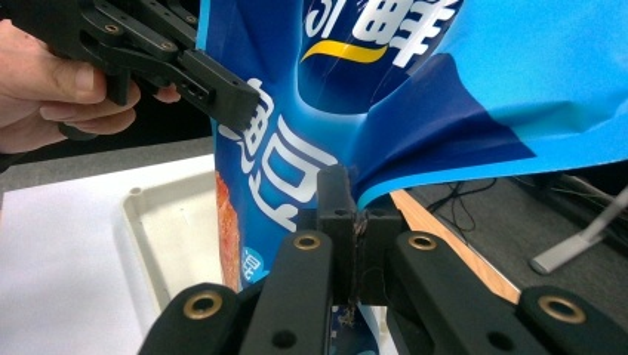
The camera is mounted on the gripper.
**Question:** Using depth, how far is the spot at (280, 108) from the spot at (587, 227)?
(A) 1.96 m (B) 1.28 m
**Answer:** (A) 1.96 m

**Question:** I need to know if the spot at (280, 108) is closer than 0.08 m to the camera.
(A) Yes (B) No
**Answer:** (B) No

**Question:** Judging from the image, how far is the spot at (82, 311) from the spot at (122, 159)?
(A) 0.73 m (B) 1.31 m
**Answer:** (B) 1.31 m

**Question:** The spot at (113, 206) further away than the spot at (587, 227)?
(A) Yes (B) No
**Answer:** (B) No

